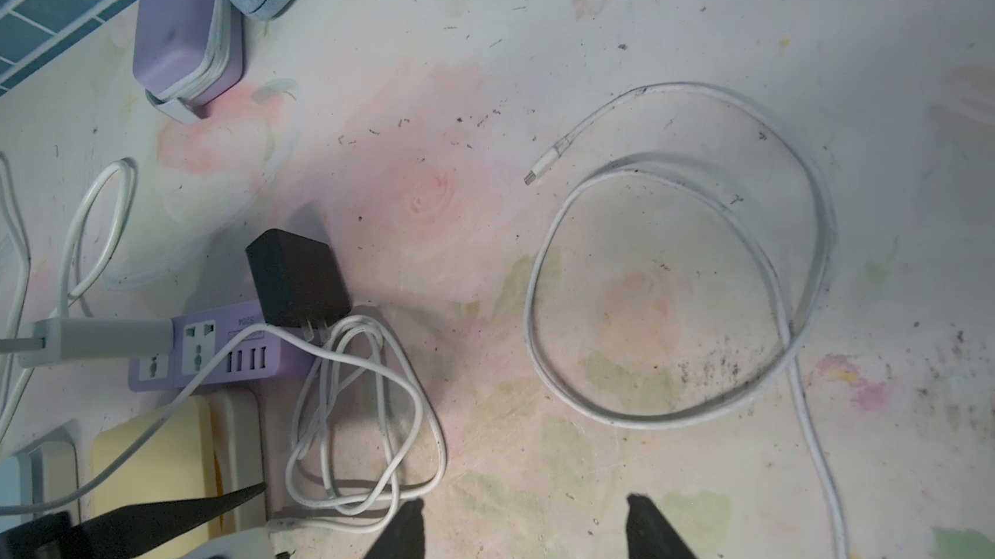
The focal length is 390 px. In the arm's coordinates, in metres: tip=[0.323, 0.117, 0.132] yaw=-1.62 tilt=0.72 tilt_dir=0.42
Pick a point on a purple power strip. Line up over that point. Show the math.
Purple power strip: at (263, 358)
Where the gripper would land: (603, 433)
Gap right in the picture ~ -0.217 m
Gap up in the picture ~ 0.033 m
Picture right, in the arm's axes = (cos(yaw), sin(yaw)) = (cos(-1.62), sin(-1.62)) = (-0.049, -0.999)
Picture up, in the arm's axes = (-sin(yaw), cos(yaw)) = (0.999, -0.049)
Move = gap right * picture right + gap up * picture up = -0.217 * (-0.049, -0.999) + 0.033 * (0.999, -0.049) = (0.044, 0.215) m
New position = tip + move = (0.323, 0.117) + (0.044, 0.215) = (0.367, 0.332) m
Distance to move = sqrt(0.044**2 + 0.215**2) = 0.219 m
Already lined up (within 0.02 m)? 0.219 >= 0.02, so no
